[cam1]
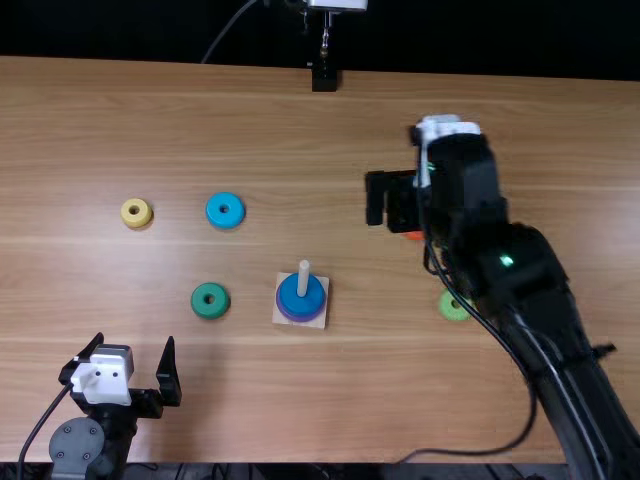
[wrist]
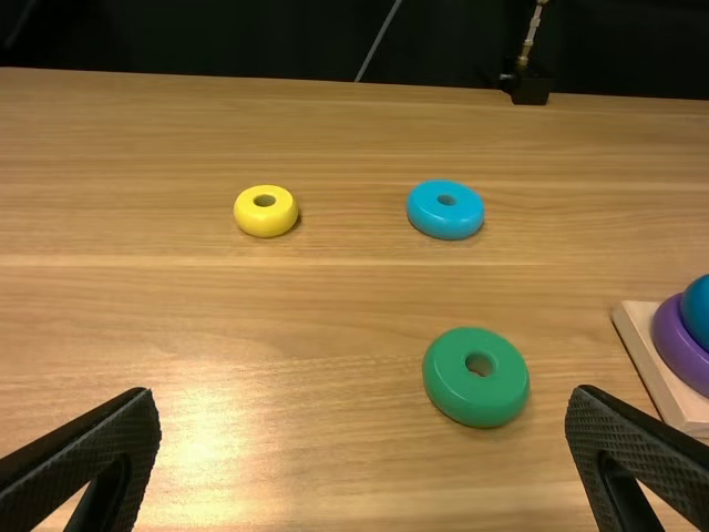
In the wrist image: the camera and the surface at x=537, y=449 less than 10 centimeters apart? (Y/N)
N.
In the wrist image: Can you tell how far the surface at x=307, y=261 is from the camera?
31.2 centimeters.
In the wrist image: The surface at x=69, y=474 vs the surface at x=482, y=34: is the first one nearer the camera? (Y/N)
Y.
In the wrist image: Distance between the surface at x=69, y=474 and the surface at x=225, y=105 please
49.1 centimeters.
